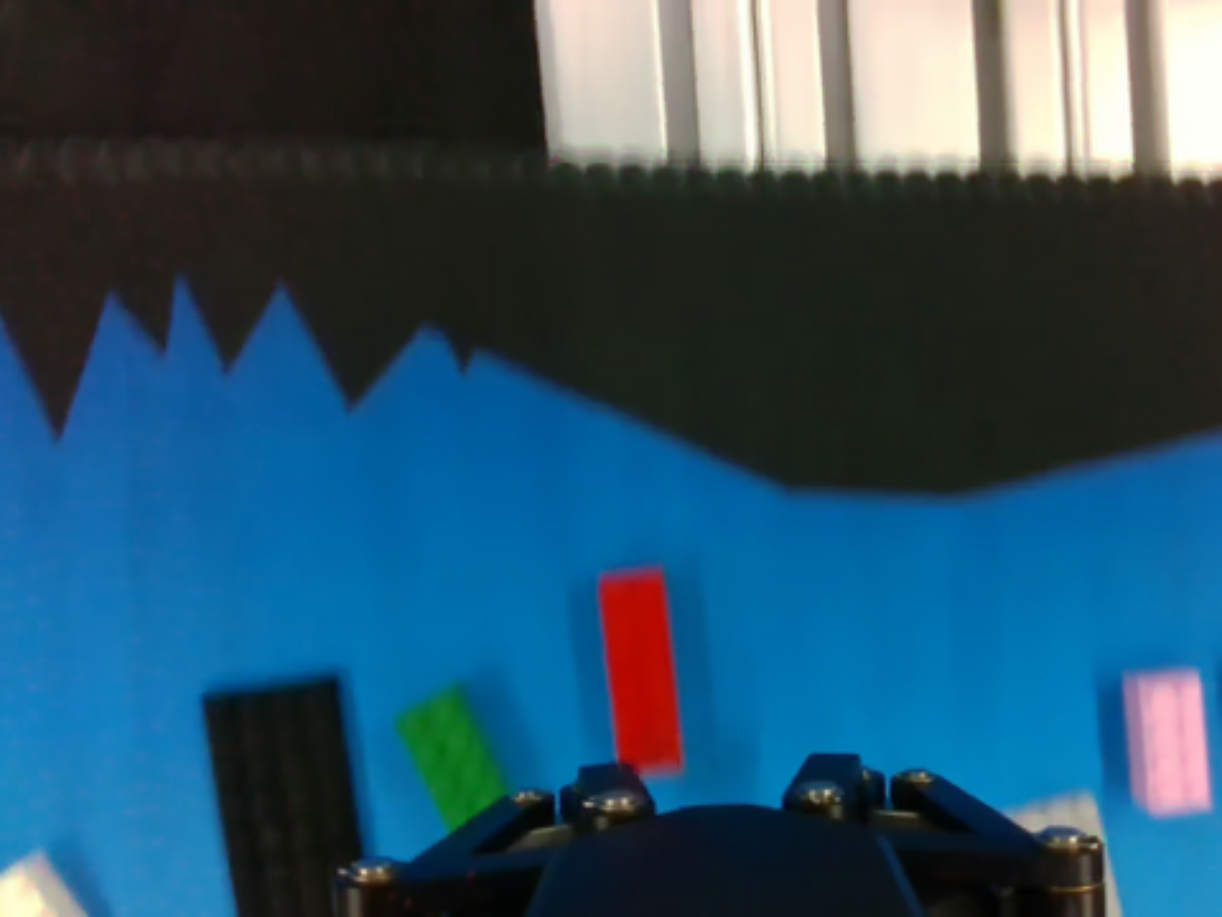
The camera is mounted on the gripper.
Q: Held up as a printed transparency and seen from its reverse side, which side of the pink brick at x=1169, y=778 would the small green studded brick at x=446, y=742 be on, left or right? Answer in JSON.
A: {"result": "right"}
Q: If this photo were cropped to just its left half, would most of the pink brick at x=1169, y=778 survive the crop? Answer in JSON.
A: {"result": "no"}
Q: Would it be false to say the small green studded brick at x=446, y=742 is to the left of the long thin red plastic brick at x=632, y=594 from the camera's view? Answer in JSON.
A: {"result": "no"}
